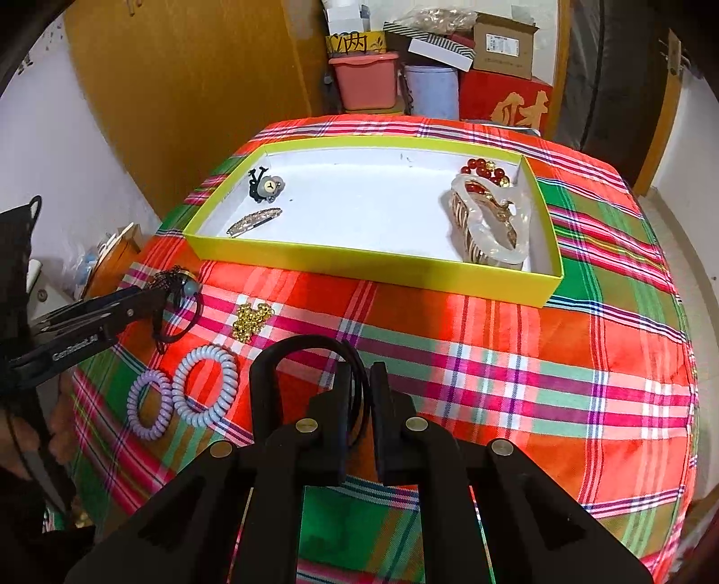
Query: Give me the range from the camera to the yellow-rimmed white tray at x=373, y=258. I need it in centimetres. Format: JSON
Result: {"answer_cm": 15.8}
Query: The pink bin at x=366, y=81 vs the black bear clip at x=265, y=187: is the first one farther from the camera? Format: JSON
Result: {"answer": true}
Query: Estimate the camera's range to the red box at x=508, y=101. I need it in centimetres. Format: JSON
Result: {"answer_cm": 73.0}
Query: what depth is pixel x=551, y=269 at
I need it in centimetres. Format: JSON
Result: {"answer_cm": 14.1}
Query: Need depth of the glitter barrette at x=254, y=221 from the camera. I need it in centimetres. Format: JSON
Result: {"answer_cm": 22.4}
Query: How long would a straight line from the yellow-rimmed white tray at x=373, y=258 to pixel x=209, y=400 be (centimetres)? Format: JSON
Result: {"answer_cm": 13.5}
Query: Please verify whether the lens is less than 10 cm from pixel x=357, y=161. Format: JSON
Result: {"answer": false}
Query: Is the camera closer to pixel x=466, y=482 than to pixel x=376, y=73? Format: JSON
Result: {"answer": true}
